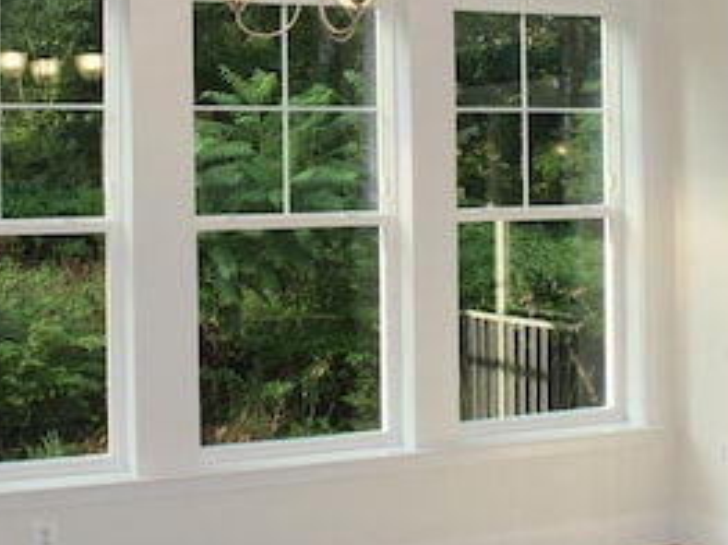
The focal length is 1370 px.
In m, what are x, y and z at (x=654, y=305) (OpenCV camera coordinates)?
(1.23, 0.14, 5.83)

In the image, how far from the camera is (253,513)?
5.09 m

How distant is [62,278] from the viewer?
16.0 feet

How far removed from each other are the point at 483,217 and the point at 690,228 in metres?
0.94

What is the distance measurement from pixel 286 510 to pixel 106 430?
28.7 inches

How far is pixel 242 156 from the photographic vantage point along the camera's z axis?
201 inches

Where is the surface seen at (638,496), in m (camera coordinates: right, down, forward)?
(1.14, 0.93, 5.84)

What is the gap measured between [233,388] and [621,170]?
191 cm

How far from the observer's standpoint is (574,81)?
18.7 feet

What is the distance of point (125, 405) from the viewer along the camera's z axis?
4.96m

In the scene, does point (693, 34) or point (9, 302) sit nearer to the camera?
point (9, 302)

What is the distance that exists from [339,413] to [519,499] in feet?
2.71

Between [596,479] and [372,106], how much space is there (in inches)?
71.0

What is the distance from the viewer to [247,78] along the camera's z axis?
5069mm

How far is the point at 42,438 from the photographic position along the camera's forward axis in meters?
4.90

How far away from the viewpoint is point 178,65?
4.89 m

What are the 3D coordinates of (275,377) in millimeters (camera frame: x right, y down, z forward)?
(-335, 393, 5231)

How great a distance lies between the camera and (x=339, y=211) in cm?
529

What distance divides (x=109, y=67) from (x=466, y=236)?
62.3 inches
